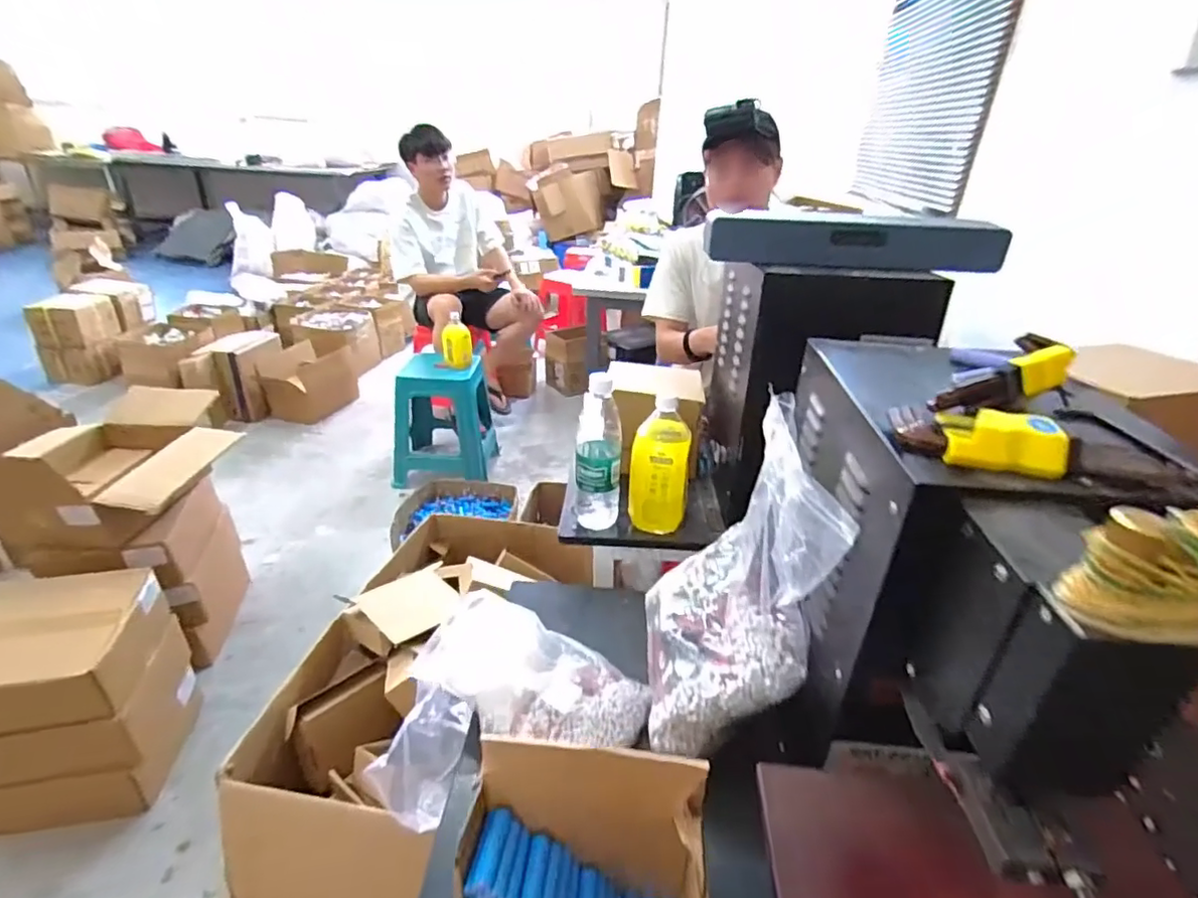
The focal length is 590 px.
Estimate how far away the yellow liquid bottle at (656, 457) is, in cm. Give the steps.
Endpoints: (666, 396), (652, 534)
True size ≈ 20.3 cm
Size in pixels = √((666 − 652)² + (534 − 396)²) = 139 px
Distance from the camera = focal length × true size / size in pixels = 590 × 20.3 / 139 = 86.2 cm
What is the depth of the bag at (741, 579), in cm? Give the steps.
Endpoints: (823, 487), (651, 750)
True size ≈ 33.3 cm
Size in pixels = √((823 − 651)² + (750 − 487)²) = 314 px
Distance from the camera = focal length × true size / size in pixels = 590 × 33.3 / 314 = 62.6 cm
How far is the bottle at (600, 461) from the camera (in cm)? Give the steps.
Endpoints: (598, 371), (597, 531)
True size ≈ 23.3 cm
Size in pixels = √((598 − 597)² + (531 − 371)²) = 160 px
Distance from the camera = focal length × true size / size in pixels = 590 × 23.3 / 160 = 85.9 cm
